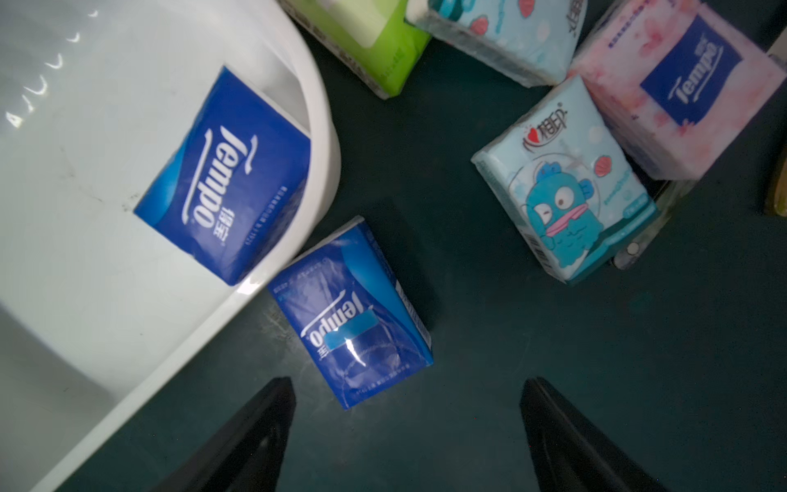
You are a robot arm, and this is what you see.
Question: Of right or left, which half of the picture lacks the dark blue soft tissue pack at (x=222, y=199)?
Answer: Right.

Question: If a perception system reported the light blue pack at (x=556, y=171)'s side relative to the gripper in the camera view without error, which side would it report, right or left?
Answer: Right.

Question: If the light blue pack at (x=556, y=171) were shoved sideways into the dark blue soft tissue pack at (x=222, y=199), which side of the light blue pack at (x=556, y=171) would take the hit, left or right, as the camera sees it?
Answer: Left.

